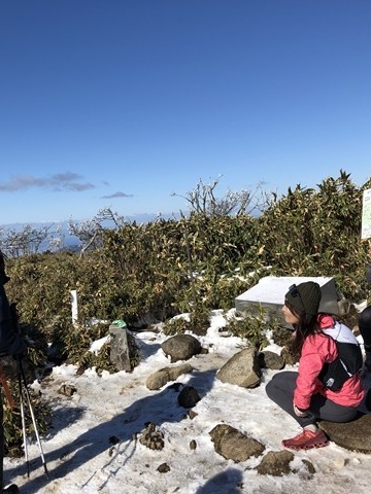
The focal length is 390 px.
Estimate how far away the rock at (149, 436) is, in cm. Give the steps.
Endpoints: (151, 422), (151, 449)
Real size ≈ 28.1 cm
Apparent size = 449 - 422 = 27 px
Depth = focal length × real size / apparent size = 390 × 28.1 / 27 = 405.9 cm
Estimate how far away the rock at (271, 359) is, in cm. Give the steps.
Endpoints: (258, 358), (285, 362)
Real size ≈ 37.7 cm
Apparent size = √((285 - 258)² + (362 - 358)²) = 27 px
Depth = focal length × real size / apparent size = 390 × 37.7 / 27 = 544.6 cm
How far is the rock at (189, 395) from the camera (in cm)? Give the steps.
Endpoints: (177, 398), (200, 398)
Real size ≈ 28.7 cm
Apparent size = 200 - 177 = 23 px
Depth = focal length × real size / apparent size = 390 × 28.7 / 23 = 486.7 cm
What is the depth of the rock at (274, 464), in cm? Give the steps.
Endpoints: (255, 468), (290, 468)
Real size ≈ 31.4 cm
Apparent size = 290 - 255 = 35 px
Depth = focal length × real size / apparent size = 390 × 31.4 / 35 = 349.9 cm
